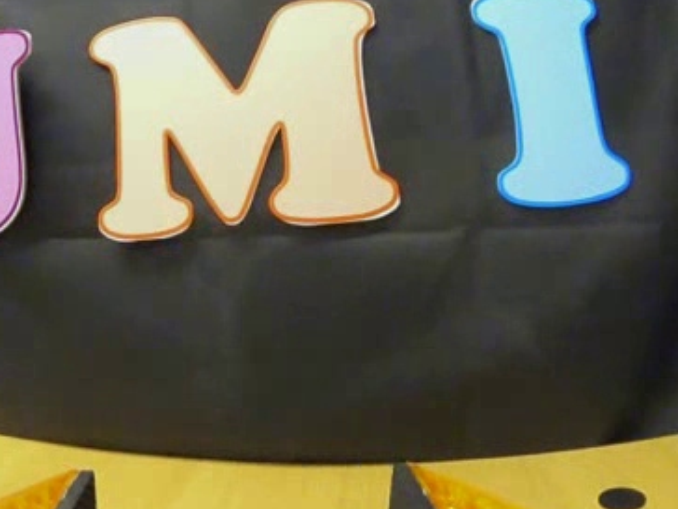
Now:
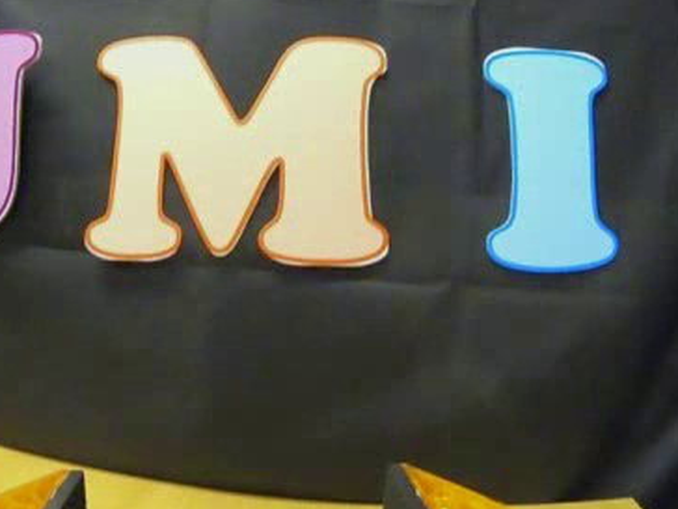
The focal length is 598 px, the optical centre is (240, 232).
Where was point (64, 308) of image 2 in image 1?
[88, 296]
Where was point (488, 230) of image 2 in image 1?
[498, 170]
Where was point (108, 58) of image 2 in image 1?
[99, 46]
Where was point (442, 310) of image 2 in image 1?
[462, 255]
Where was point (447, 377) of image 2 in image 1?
[478, 325]
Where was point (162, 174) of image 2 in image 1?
[167, 151]
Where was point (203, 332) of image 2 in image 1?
[229, 304]
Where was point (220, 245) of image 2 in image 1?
[233, 214]
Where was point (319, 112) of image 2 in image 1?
[313, 73]
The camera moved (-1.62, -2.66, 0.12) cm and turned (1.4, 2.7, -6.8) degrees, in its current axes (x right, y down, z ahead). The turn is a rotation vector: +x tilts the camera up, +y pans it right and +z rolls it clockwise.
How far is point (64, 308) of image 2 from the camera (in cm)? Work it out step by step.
In image 1: (88, 296)
Lens distortion: too large to triangulate
Depth by eye ≈ 77.1 cm
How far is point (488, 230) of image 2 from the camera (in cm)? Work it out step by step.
In image 1: (498, 170)
Lens distortion: too large to triangulate
Depth by eye ≈ 68.8 cm
